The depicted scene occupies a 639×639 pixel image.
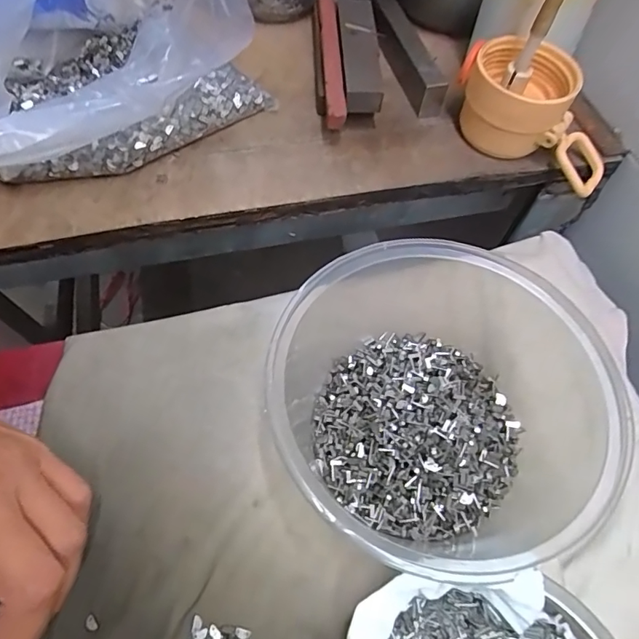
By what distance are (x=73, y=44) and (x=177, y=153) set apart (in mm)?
119

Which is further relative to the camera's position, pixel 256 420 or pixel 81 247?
pixel 81 247

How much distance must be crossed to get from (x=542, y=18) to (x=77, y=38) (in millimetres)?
299

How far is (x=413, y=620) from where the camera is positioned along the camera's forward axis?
0.204 metres

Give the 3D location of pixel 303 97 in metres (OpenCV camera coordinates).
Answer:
(-0.011, -0.158, 0.346)

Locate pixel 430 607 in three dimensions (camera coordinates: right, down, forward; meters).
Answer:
(0.047, 0.122, 0.206)

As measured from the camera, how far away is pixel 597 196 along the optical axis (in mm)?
353

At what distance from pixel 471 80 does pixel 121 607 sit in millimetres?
340

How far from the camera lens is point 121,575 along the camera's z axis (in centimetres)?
21.3

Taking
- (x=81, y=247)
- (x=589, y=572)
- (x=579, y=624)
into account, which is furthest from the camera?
(x=81, y=247)

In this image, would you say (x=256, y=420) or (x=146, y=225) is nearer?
(x=256, y=420)

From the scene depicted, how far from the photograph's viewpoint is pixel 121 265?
13.09 inches

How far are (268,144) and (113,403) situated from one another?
7.42 inches

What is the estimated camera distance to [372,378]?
25.3cm

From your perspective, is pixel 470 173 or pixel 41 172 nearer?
pixel 41 172

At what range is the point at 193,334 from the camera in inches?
11.20

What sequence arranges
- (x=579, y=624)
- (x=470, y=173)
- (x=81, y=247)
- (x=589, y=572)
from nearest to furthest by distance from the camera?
(x=579, y=624) → (x=589, y=572) → (x=81, y=247) → (x=470, y=173)

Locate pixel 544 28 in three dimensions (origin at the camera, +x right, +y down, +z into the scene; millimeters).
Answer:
(126, -163, 273)

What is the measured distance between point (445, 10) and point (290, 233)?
0.209 metres

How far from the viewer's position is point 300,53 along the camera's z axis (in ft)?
1.253

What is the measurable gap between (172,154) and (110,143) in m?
0.037

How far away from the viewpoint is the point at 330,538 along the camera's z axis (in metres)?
0.227

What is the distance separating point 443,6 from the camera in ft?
1.203
